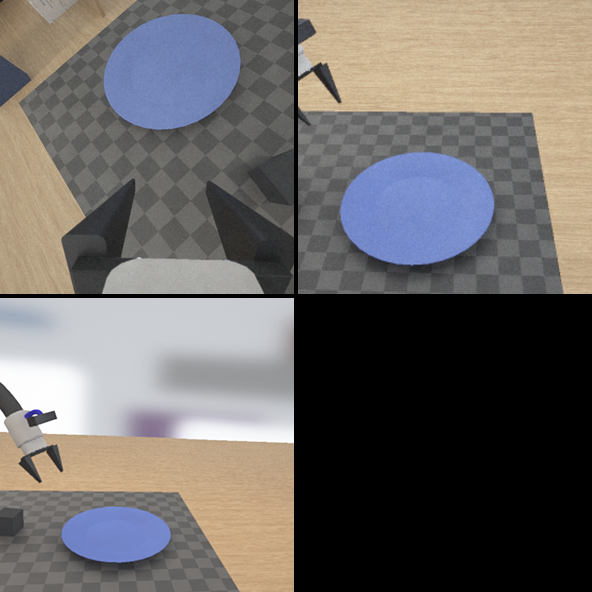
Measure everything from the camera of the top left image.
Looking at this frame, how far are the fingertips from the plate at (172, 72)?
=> Approx. 0.222 m
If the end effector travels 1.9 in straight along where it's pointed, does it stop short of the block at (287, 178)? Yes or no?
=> No
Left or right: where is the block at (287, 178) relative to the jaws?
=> Right
